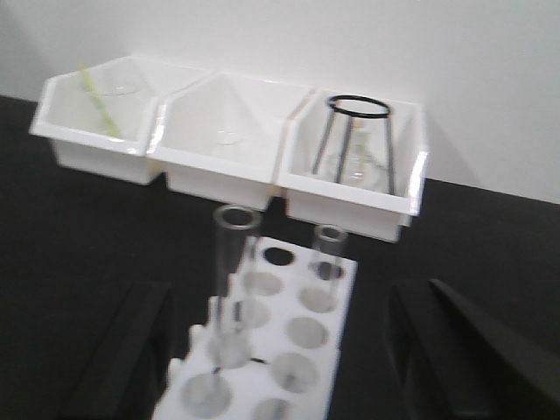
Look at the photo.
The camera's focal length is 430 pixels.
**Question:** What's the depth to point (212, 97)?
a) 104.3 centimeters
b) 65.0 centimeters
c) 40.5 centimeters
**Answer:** b

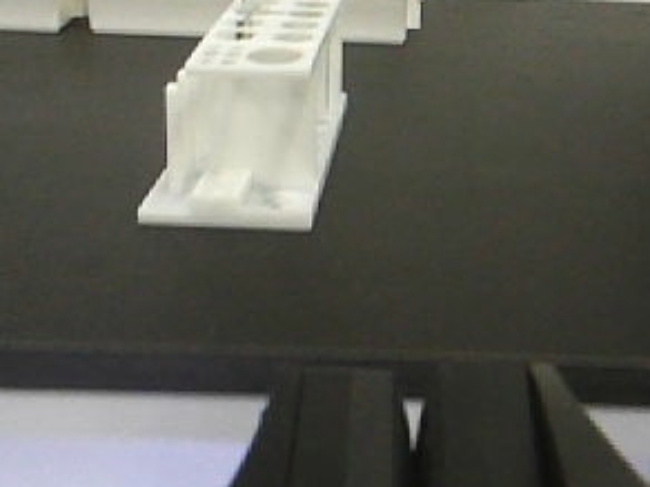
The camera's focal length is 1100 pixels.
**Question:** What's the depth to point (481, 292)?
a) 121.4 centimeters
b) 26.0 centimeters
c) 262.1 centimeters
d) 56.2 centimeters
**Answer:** d

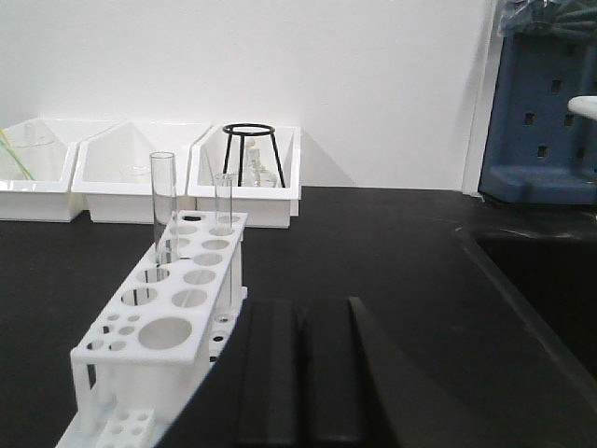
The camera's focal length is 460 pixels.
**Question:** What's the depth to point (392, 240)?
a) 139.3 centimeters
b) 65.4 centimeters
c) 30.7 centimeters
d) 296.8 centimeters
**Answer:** b

